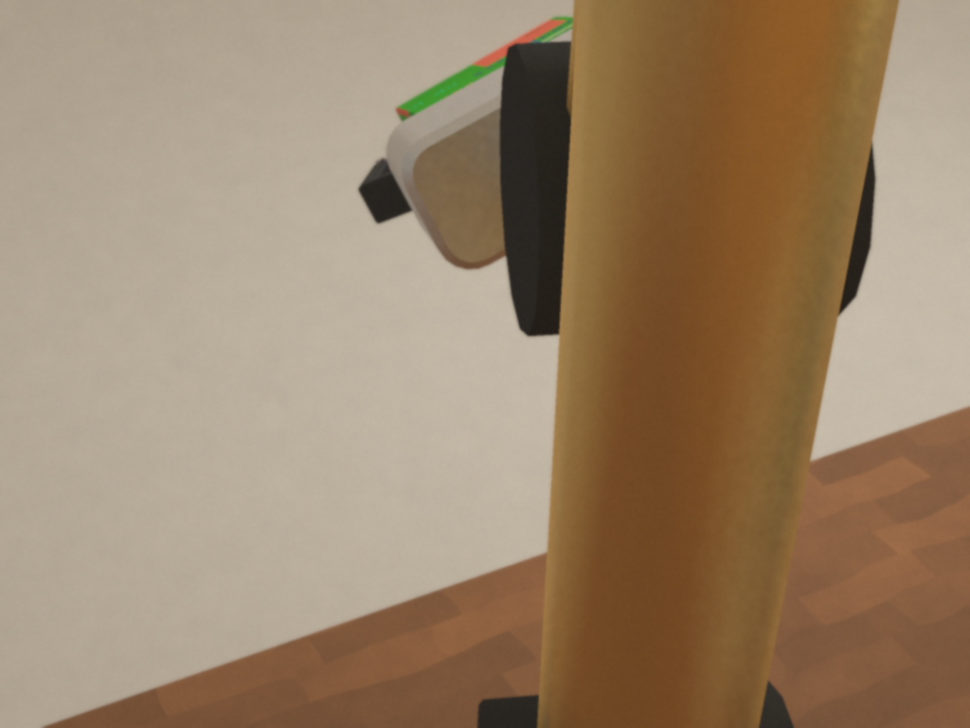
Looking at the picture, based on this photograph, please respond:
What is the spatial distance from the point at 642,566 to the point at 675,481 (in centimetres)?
3.1

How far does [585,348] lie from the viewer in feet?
1.20

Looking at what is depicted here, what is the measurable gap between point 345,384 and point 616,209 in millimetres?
1742

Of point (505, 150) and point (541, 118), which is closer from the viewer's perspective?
point (541, 118)

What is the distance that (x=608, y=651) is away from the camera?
41.3cm

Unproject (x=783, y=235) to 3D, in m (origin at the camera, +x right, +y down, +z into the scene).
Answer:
(0.064, -0.027, 0.327)

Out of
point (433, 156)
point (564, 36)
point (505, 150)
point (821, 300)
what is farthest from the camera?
point (564, 36)

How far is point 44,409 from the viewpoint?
2.01 m

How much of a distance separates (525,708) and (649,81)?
0.819ft

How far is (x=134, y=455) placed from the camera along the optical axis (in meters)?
1.93

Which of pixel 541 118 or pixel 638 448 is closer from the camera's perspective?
pixel 638 448

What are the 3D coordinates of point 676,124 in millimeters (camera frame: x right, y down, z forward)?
(39, -49, 313)

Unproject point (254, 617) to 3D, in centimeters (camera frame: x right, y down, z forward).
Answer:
(-25.2, 27.7, 168.1)

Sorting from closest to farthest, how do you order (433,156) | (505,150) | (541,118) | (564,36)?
1. (541,118)
2. (505,150)
3. (433,156)
4. (564,36)

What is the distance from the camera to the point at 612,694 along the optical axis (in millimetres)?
422

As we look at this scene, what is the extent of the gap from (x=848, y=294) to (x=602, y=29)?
16.4 centimetres

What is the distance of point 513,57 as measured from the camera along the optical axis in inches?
17.83

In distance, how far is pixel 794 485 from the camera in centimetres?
38.5

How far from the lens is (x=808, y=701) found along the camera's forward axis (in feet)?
2.37

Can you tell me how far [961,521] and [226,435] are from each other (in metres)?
1.27

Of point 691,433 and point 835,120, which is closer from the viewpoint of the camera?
point 835,120

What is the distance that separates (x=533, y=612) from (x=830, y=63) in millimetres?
505

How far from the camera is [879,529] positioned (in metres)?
0.83
